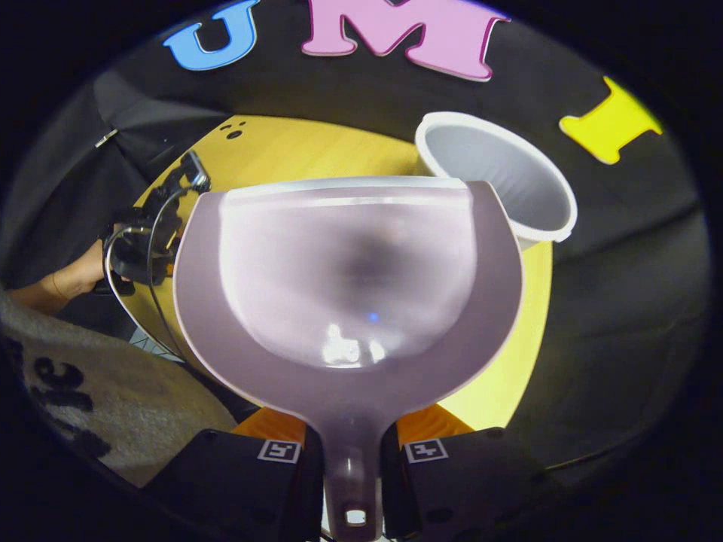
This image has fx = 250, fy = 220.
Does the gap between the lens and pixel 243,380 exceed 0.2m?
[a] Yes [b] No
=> b
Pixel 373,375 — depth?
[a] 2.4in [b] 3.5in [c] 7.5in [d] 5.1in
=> d
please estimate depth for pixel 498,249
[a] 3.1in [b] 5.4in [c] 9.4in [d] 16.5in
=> b
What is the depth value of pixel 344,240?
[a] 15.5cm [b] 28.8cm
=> a
